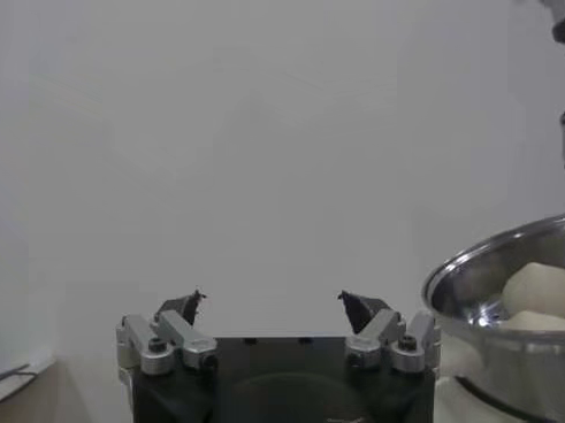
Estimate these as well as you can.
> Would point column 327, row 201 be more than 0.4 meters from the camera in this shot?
Yes
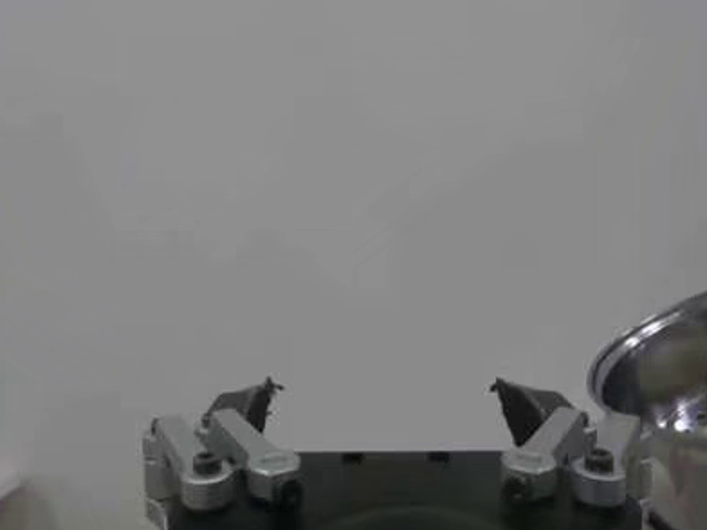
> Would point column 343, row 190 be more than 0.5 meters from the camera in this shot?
Yes
